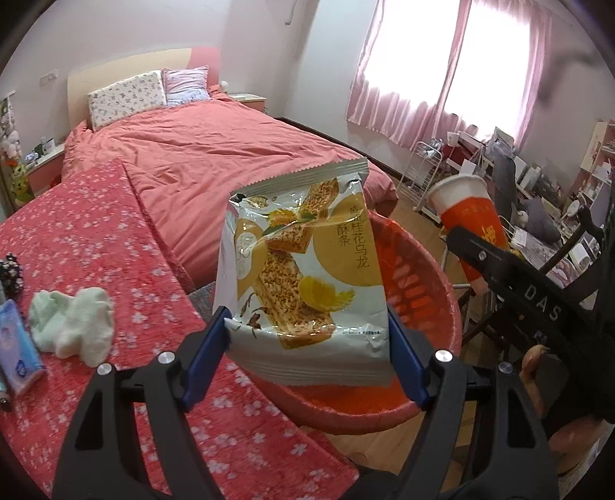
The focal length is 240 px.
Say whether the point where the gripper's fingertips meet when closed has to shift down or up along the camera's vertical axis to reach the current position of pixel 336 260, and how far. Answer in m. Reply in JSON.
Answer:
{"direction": "up", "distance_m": 0.030}

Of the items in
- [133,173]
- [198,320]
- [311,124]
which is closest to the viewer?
[198,320]

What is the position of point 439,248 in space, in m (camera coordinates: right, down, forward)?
(0.961, -0.023, 1.526)

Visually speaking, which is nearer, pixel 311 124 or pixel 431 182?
pixel 431 182

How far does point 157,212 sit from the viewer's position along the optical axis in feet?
1.816

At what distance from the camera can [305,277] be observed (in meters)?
0.116

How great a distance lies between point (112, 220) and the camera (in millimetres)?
212

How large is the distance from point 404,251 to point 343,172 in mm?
201

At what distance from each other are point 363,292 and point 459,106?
218.1 centimetres

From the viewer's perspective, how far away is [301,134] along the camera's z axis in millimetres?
1251

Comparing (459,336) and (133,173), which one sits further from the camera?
(133,173)

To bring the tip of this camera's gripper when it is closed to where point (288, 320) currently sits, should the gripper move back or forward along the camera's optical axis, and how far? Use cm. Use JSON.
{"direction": "back", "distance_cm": 2.5}

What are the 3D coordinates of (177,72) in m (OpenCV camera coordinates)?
(-1.099, -1.522, 1.350)

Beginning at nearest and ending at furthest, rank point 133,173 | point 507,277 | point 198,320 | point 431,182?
point 507,277 → point 198,320 → point 133,173 → point 431,182

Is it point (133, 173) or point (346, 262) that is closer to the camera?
point (346, 262)

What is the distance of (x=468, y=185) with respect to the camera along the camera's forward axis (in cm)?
13.1

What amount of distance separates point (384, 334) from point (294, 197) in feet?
0.323

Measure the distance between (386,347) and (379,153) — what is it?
2482 mm

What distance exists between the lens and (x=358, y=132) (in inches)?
88.90

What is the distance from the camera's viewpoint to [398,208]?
1.795 metres

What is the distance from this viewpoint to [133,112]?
118.4cm

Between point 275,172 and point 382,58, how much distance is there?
75.41 inches

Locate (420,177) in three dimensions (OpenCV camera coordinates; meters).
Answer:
(1.075, -0.700, 1.986)

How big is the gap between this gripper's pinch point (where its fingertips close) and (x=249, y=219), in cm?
6.6

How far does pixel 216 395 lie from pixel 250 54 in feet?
9.249

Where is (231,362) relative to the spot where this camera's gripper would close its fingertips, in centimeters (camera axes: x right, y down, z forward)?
(-5.2, 4.3, 1.7)

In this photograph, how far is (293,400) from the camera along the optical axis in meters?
0.146
